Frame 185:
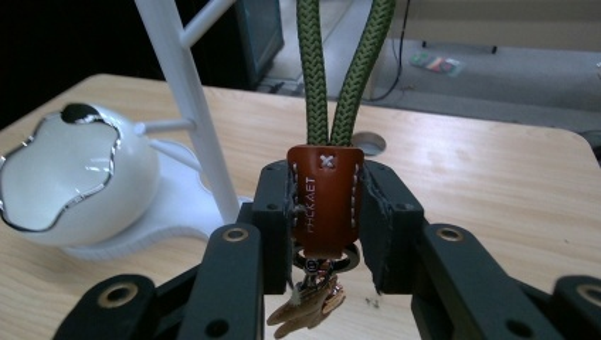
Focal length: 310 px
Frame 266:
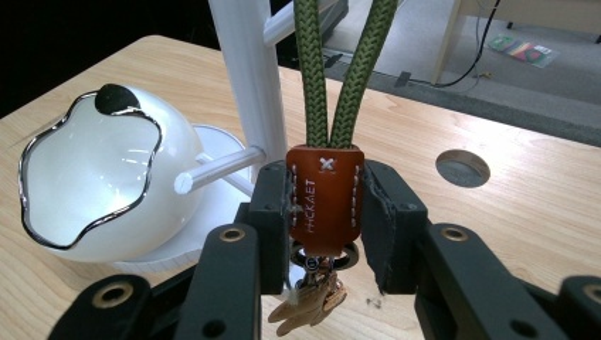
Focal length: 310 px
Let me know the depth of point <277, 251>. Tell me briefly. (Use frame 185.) 76 mm from the camera.
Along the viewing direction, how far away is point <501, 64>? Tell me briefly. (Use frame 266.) Estimated at 1577 mm.
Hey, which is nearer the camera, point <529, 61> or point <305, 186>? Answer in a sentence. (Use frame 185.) Point <305, 186> is closer to the camera.
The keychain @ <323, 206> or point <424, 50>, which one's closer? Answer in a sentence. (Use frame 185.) That's the keychain @ <323, 206>.
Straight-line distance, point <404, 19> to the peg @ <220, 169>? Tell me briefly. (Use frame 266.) roughly 2219 mm
